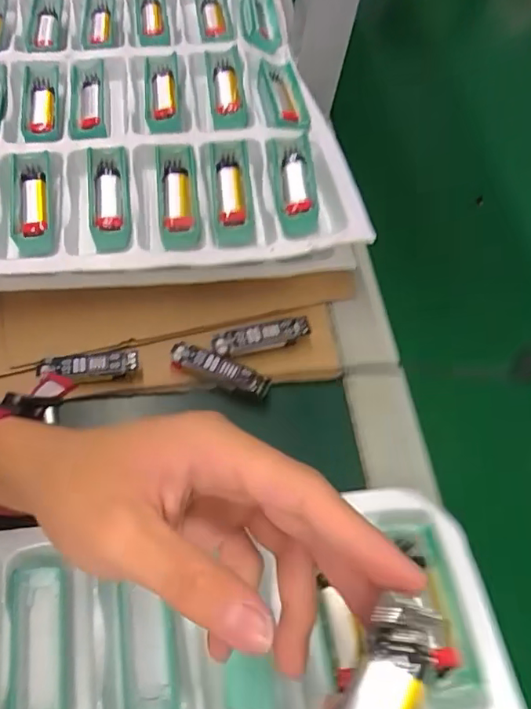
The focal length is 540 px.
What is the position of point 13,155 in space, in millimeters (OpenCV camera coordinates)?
(-188, -148, 374)

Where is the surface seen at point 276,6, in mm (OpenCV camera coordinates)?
(6, -344, 543)

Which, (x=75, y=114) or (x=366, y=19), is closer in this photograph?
(x=75, y=114)

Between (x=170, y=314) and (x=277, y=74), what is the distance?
241 mm

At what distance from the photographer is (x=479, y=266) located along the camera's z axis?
833 millimetres

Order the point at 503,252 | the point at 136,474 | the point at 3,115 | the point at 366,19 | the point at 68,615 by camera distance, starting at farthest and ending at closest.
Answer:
the point at 366,19, the point at 503,252, the point at 3,115, the point at 68,615, the point at 136,474

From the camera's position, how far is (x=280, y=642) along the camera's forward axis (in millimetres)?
197

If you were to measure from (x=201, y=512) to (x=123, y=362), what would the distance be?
167 mm

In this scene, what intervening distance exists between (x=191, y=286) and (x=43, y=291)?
0.348ft

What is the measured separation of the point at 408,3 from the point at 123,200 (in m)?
1.223

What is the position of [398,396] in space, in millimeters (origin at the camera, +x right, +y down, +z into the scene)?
(87, 29, 388)

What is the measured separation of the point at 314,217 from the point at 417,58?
4.363 feet

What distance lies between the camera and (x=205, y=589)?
0.550 ft

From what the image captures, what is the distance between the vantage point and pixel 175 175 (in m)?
0.390

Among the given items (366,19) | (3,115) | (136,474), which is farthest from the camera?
(366,19)

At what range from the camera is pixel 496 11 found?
1356 millimetres

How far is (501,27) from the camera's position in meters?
1.386

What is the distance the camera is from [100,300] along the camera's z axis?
14.56 inches

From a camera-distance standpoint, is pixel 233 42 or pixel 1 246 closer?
pixel 1 246

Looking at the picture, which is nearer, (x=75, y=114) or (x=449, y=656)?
(x=449, y=656)

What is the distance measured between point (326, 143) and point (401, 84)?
4.191 feet

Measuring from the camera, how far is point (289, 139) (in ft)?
1.383

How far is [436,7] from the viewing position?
1306 millimetres
